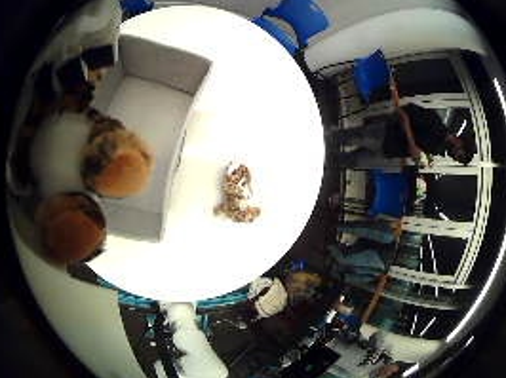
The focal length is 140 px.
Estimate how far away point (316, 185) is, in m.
0.64
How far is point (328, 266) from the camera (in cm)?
216.0
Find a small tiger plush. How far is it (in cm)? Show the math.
Pixel: (234, 207)
Edge pixels: (237, 164), (237, 221)
Size in the image = 221 - 164 = 57 px
True size ≈ 14.4 cm
Distance from the camera = focal length × true size / size in the image = 140 × 14.4 / 57 = 35.4 cm
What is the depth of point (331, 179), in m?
2.08
